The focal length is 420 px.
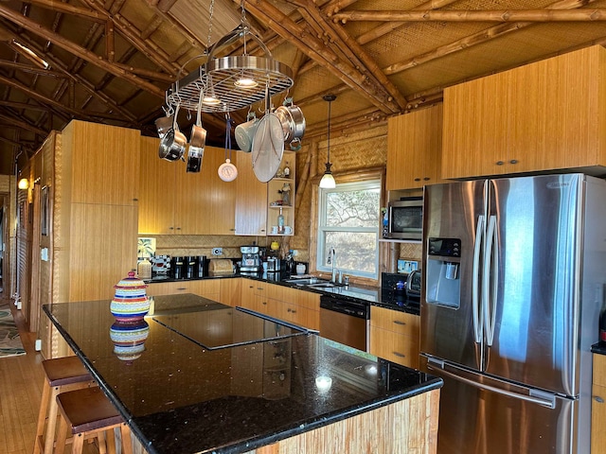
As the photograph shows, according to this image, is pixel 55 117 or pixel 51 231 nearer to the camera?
pixel 51 231

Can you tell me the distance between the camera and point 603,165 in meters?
2.26

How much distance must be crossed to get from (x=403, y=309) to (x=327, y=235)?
2.16 meters

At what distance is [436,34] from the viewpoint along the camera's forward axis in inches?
129

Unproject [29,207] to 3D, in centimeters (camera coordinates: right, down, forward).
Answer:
(-405, -29, 626)

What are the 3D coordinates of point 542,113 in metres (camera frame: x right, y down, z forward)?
(1.38, -0.65, 2.43)

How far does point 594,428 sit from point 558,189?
4.21ft

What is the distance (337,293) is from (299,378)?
2259mm

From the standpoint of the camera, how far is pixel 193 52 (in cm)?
450

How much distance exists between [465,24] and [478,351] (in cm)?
229

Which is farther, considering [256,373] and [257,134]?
[257,134]

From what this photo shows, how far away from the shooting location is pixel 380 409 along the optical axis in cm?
142

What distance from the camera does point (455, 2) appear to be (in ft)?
9.46

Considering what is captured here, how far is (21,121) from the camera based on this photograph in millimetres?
8148

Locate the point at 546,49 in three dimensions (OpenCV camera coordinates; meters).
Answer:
(1.69, -1.23, 2.92)

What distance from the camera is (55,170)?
4305 millimetres

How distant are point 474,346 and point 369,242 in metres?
2.20

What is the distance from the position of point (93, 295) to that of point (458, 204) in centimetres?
334

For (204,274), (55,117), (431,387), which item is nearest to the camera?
(431,387)

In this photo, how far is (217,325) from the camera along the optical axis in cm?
234

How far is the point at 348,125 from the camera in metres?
4.70

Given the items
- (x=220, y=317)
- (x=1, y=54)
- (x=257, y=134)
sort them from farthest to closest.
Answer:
(x=1, y=54)
(x=220, y=317)
(x=257, y=134)

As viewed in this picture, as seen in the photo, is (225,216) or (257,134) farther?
(225,216)
